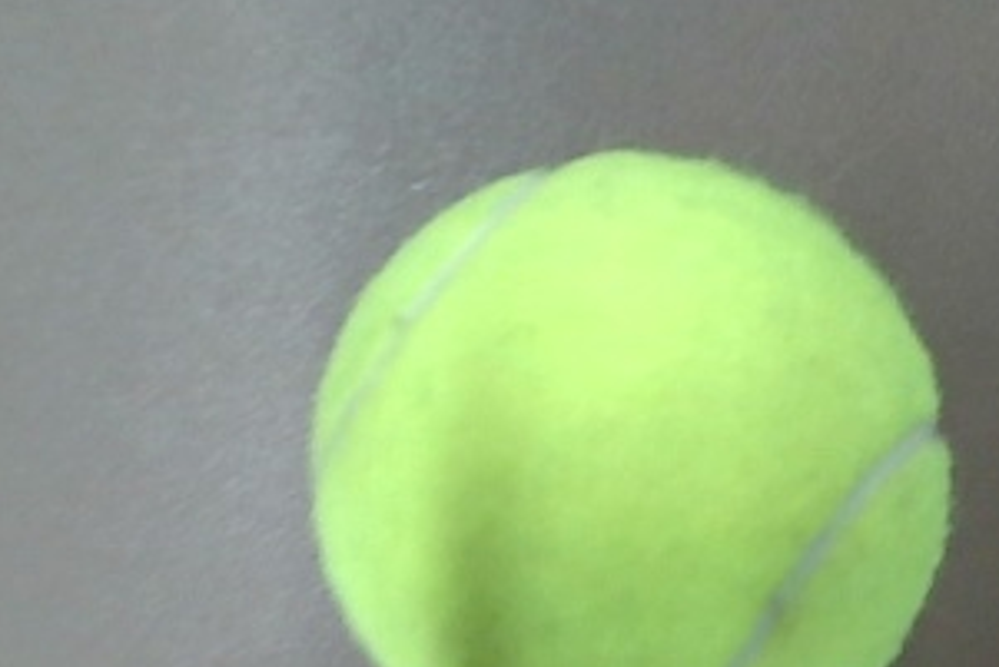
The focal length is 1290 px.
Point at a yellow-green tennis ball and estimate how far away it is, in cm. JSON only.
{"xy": [632, 476], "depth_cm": 11.3}
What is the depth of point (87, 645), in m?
0.17
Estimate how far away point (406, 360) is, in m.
0.11
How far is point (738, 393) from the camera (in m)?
0.11
